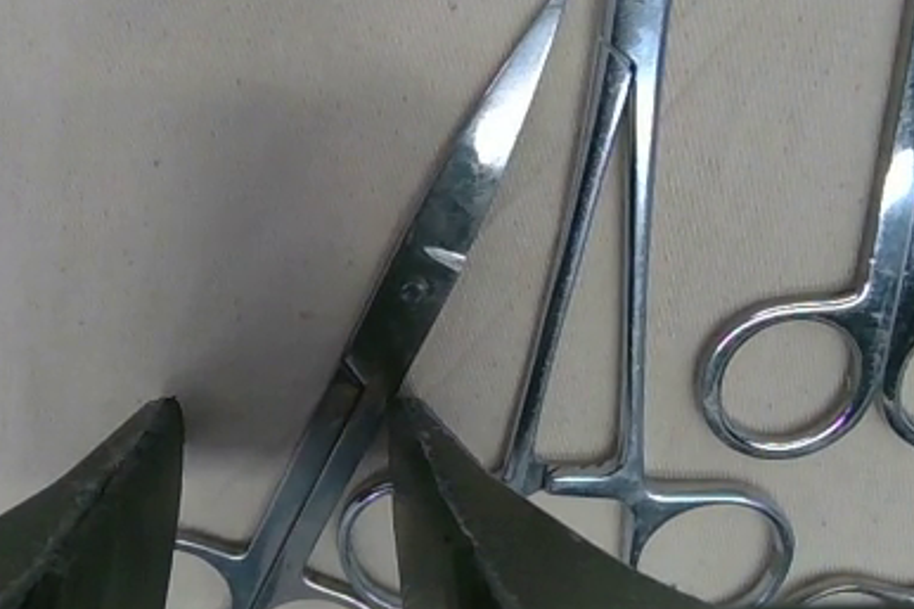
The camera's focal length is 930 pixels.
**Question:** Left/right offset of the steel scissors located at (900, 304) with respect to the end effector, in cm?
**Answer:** 9.0 centimeters to the right

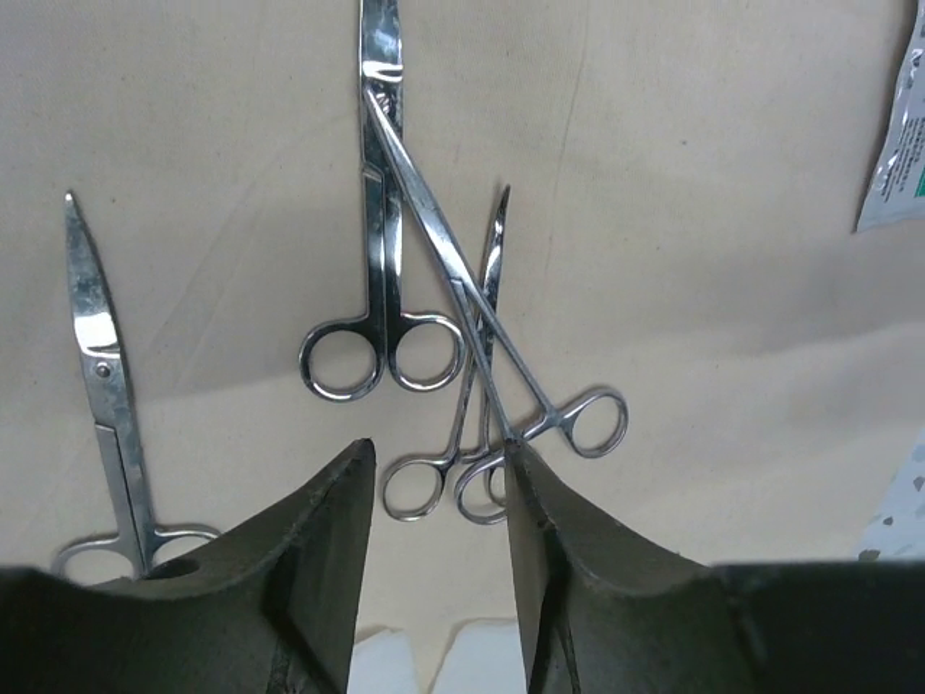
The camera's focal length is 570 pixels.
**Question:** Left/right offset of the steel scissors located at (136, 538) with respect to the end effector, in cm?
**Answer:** 10.1 centimeters to the left

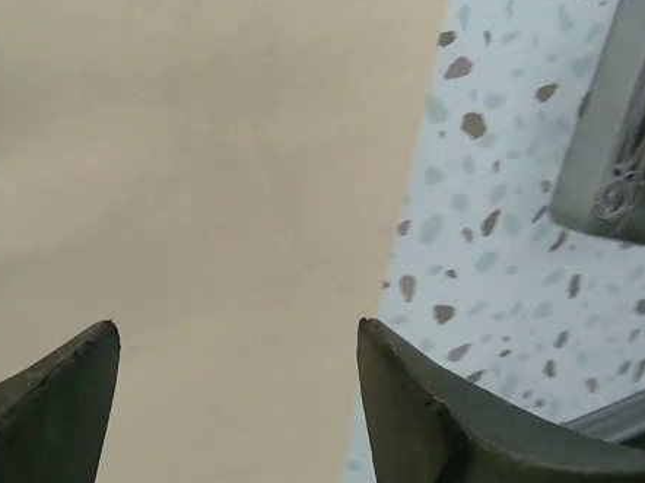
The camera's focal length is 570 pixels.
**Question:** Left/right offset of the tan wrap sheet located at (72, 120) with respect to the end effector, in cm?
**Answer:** 8.1 centimeters to the left

